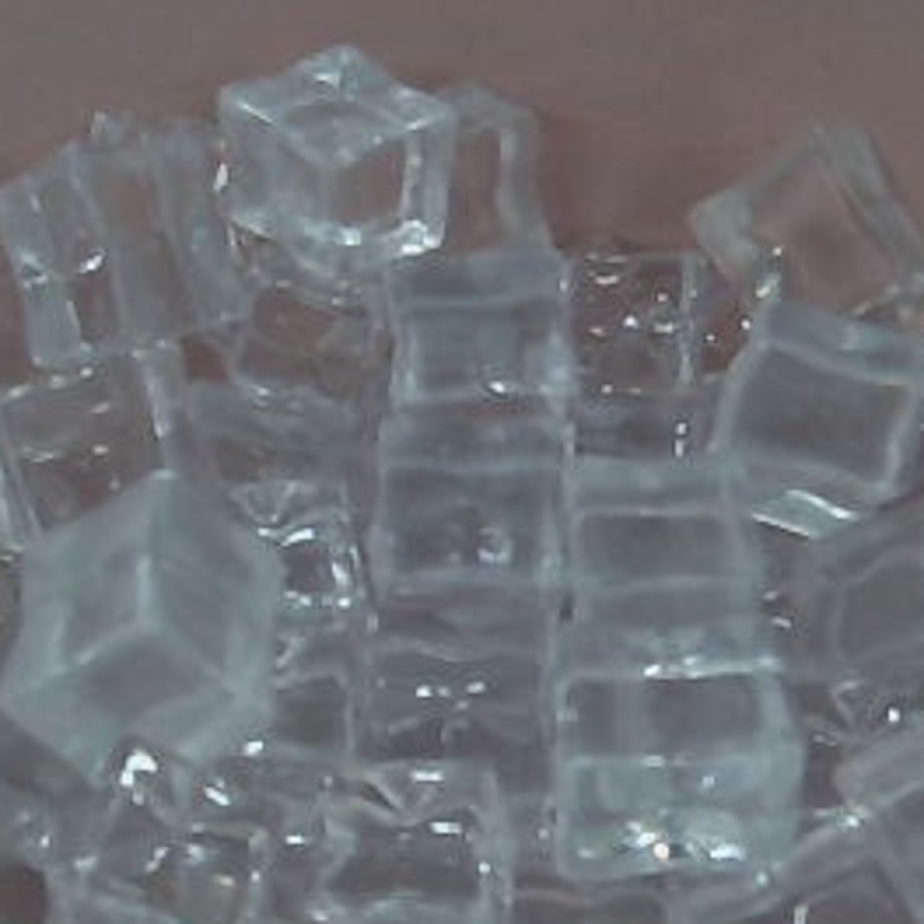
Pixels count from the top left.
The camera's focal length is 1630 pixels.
Suppose I mirror this picture across its horizontal axis. Would the ice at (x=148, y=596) then appear on the right or left?
left
Sharing only one half of the picture, left or right, which half would mostly leave out the pink bowl at (x=684, y=5)?
left
If the image is split into two equal columns numbered 0 and 1 from the left, which holds the pink bowl at (x=684, y=5), column 1 or column 0?
column 1
To hold on to the ice for as long as possible while panning, which way should the camera go, right or left?
left
